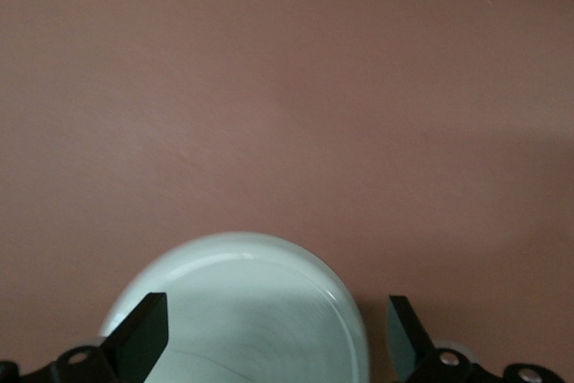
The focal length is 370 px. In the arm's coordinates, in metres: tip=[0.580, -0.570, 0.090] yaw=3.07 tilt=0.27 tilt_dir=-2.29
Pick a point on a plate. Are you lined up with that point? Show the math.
Plate: at (263, 316)
Going straight down, the gripper lands at: (265, 269)
Error right in the picture ≈ -0.002 m
Error up in the picture ≈ -0.030 m
Picture right, in the arm's axes = (cos(yaw), sin(yaw)) = (cos(3.07), sin(3.07)) = (-0.997, 0.072)
Picture up, in the arm's axes = (-sin(yaw), cos(yaw)) = (-0.072, -0.997)
Move = error right × picture right + error up × picture up = -0.002 × (-0.997, 0.072) + (-0.030) × (-0.072, -0.997) = (0.004, 0.030) m
Target = tip + move = (0.580, -0.570) + (0.004, 0.030) = (0.584, -0.540) m
Distance to move = √(0.004² + 0.030²) = 0.030 m
Lined up (within 0.02 m)? 0.030 ≥ 0.02, so no
